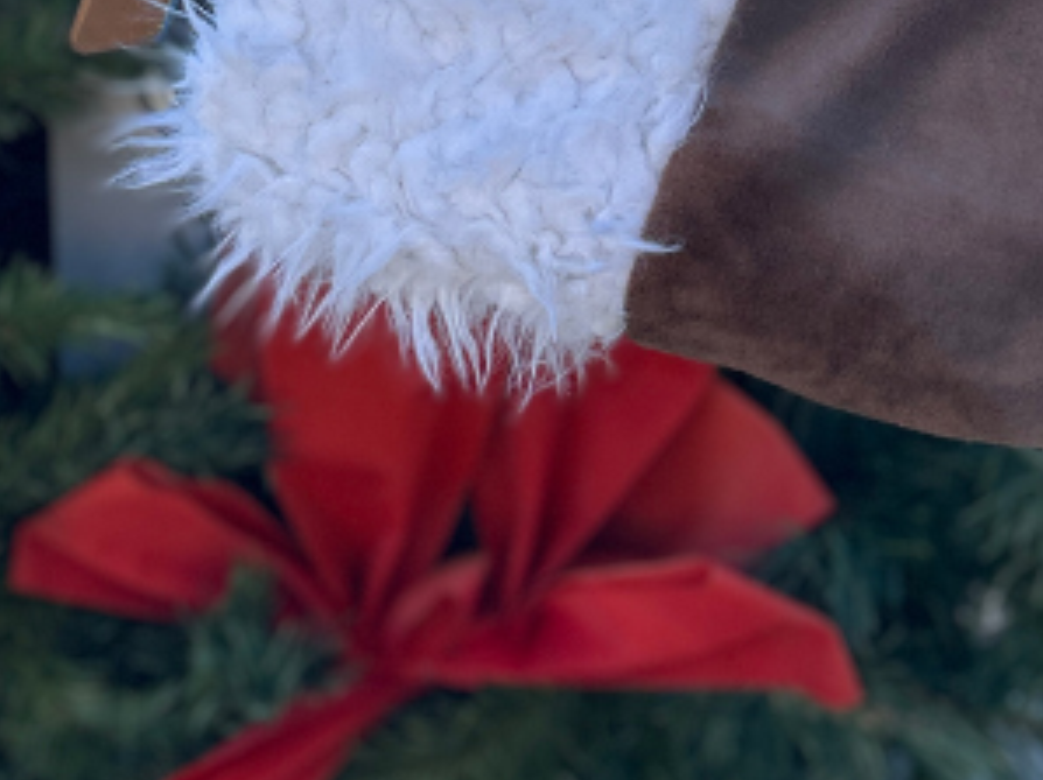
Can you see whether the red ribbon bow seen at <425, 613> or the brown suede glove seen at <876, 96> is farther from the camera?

The red ribbon bow.

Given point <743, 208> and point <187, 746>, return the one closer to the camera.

Point <743, 208>.

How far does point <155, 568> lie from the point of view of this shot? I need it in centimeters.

Around 102.1 cm.

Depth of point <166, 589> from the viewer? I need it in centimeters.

Around 102.3 cm.

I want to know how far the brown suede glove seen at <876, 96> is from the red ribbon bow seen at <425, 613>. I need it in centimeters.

Around 38.9 cm.

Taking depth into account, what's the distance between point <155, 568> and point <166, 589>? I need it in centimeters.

Around 0.8 cm.

